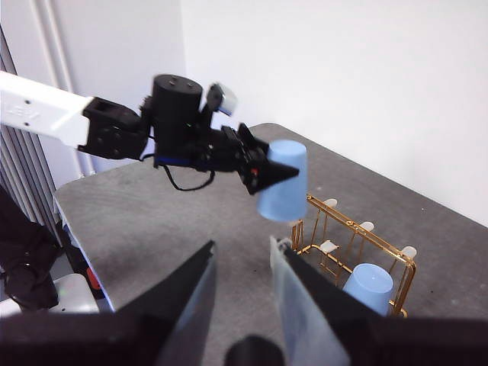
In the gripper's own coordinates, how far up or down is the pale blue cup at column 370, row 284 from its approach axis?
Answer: down 236 mm
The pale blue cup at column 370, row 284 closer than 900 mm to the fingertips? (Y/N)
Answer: Y
